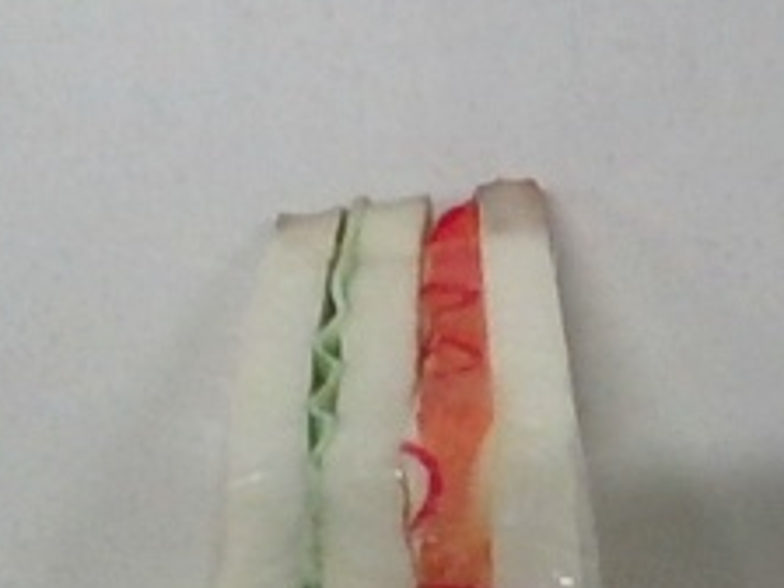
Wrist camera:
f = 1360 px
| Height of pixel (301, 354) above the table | 4.0 centimeters. |
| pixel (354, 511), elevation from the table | 6.5 centimeters. |
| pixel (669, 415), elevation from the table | 0.0 centimeters. |
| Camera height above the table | 23.9 centimeters. |
